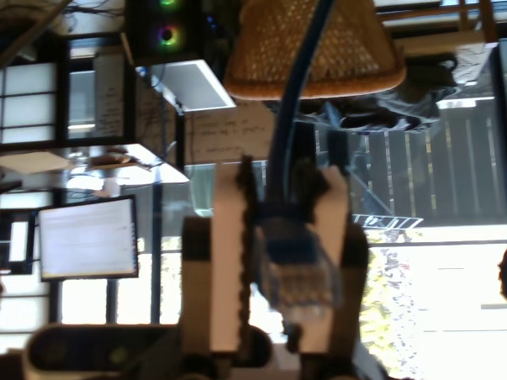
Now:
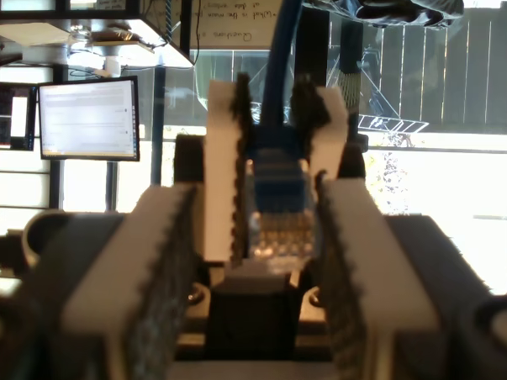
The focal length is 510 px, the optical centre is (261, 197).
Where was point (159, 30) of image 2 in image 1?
[155, 151]
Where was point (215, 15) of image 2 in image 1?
[208, 133]
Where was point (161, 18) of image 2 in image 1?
[157, 139]
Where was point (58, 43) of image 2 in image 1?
[58, 169]
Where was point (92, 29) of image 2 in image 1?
[91, 155]
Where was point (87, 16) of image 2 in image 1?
[86, 143]
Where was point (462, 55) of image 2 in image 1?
[445, 151]
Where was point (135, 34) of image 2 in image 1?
[133, 157]
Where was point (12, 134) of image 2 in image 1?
[11, 259]
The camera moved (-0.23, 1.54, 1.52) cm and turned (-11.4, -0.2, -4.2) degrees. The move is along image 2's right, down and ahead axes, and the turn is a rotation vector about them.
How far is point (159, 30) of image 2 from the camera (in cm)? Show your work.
In image 1: (155, 151)
Lens distortion: small
With the camera's turn undone = (155, 151) rotated by (11.4, 0.2, 4.2) degrees = (160, 38)
Shift in y = 38 - 30 = 8 px, too small to triangulate
Depth ≈ 167.8 cm
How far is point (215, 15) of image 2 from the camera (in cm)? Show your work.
In image 1: (208, 133)
Lens distortion: small
With the camera's turn undone = (208, 133) rotated by (11.4, 0.2, 4.2) degrees = (216, 22)
Shift in y = 22 - 15 = 7 px, too small to triangulate
Depth ≈ 224.9 cm
